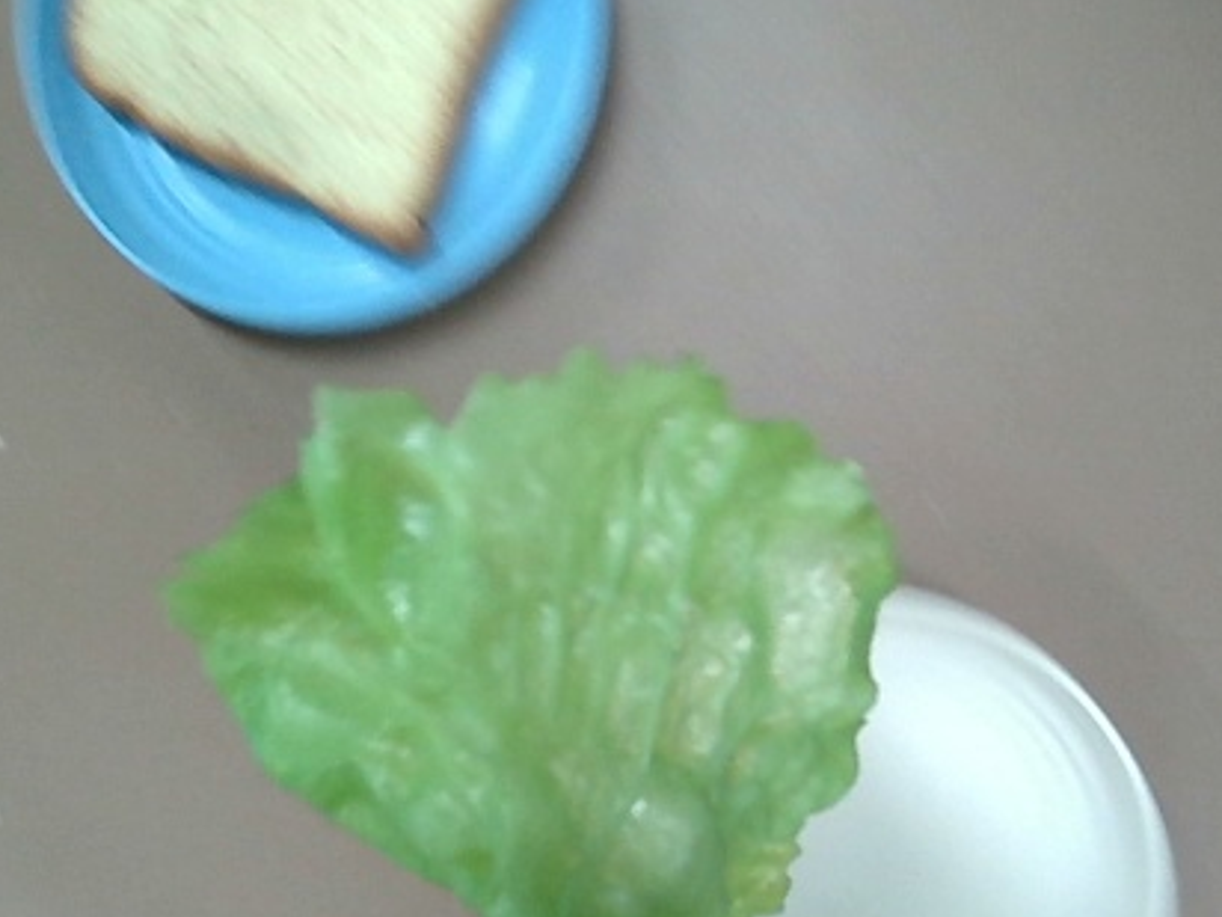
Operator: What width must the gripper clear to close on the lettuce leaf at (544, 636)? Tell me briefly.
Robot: Around 80 mm, I'd say.
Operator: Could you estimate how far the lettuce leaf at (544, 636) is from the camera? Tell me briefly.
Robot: 139 mm from the camera.
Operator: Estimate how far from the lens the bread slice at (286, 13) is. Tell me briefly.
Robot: Roughly 370 mm from the viewpoint.
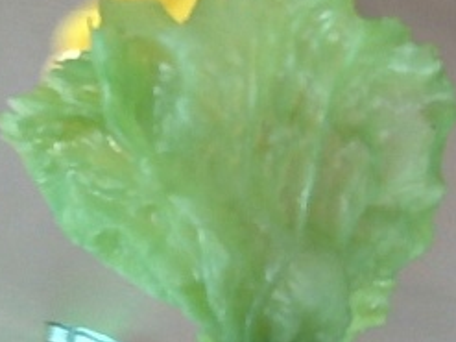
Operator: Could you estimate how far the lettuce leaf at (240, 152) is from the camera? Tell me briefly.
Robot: 135 mm from the camera.
